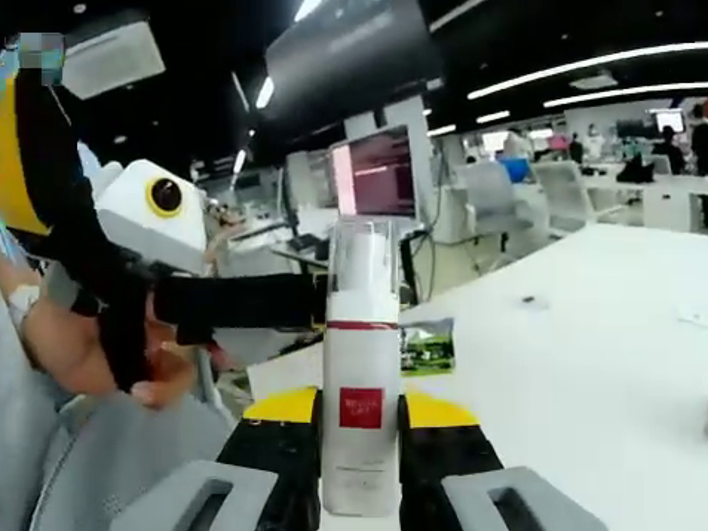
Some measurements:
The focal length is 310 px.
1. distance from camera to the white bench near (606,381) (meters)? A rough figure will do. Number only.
0.26
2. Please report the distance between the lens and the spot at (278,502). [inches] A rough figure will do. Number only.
2
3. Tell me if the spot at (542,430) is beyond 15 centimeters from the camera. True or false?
true
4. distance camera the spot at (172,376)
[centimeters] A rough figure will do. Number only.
16
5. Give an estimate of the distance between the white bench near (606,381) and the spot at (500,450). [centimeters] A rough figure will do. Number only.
16
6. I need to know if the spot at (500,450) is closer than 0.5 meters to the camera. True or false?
true
